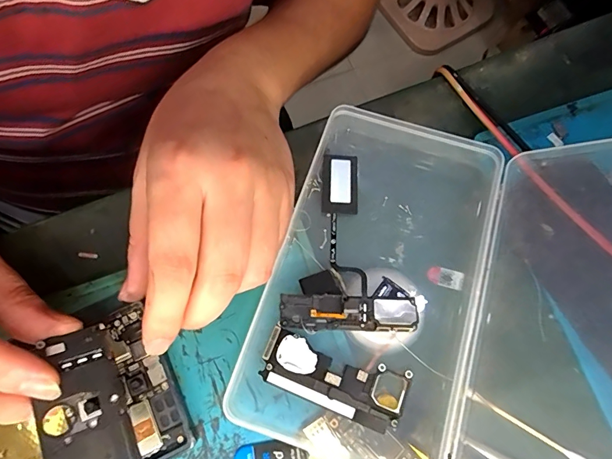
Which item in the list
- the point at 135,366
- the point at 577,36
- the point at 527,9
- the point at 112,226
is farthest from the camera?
the point at 527,9

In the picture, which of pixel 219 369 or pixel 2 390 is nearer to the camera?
pixel 2 390

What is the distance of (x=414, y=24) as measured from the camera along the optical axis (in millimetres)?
1115

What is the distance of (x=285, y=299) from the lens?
0.201 metres

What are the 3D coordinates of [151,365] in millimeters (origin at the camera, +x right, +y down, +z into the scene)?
(-77, 68, 198)

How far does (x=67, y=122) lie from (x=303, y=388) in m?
0.257

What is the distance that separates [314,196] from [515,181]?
0.362ft

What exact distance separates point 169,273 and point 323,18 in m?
0.224

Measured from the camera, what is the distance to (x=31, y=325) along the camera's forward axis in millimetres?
171

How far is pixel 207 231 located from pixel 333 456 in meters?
0.125

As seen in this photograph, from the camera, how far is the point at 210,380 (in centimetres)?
20.4

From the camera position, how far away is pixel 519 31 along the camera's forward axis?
1062 millimetres

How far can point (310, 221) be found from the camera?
0.224m

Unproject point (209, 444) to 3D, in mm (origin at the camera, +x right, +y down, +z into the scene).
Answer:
(-48, 107, 196)

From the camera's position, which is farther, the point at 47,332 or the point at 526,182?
the point at 526,182

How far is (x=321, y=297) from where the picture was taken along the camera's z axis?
0.667 ft

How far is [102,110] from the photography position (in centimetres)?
29.8

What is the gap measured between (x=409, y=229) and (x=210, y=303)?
4.49 inches

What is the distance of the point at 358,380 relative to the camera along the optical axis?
19.1 cm

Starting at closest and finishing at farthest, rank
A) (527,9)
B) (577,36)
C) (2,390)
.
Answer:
1. (2,390)
2. (577,36)
3. (527,9)

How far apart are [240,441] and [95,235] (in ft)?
0.444

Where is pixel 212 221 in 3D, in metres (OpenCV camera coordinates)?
(-0.040, -0.003, 0.168)

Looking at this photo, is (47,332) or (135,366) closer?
(47,332)
